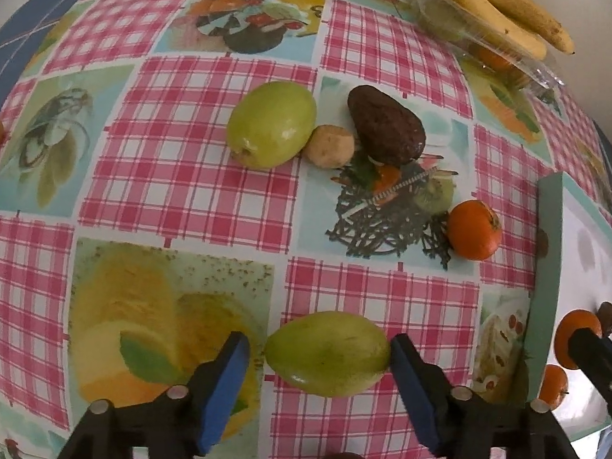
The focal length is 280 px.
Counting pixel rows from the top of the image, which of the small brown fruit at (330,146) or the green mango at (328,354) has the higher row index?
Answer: the green mango
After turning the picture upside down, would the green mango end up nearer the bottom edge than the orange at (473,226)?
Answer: no
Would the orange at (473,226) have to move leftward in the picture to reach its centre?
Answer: yes
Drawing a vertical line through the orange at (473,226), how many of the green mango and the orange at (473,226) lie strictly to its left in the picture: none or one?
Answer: one
